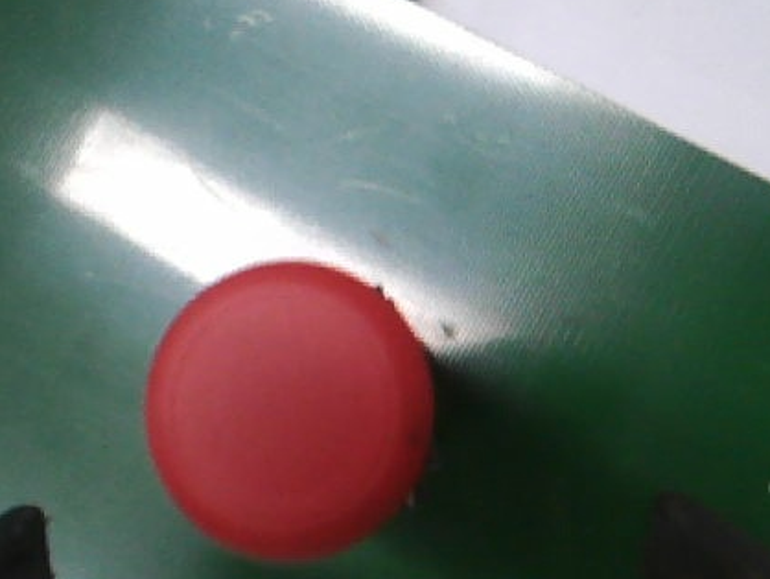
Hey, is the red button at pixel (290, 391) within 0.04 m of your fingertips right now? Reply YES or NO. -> YES.
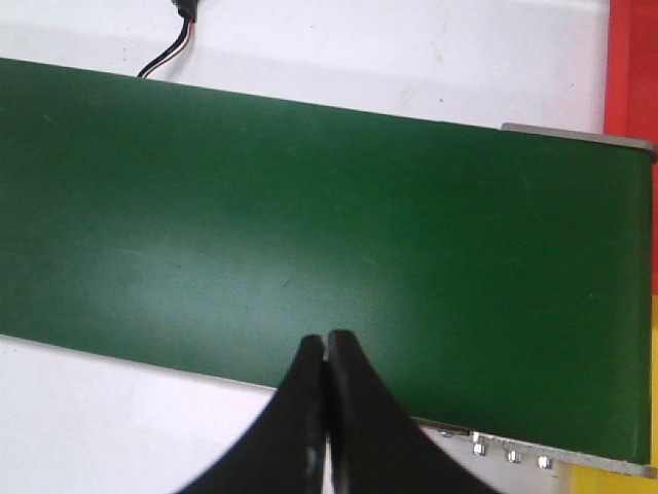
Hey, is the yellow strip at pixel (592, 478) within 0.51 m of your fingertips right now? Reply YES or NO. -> YES.
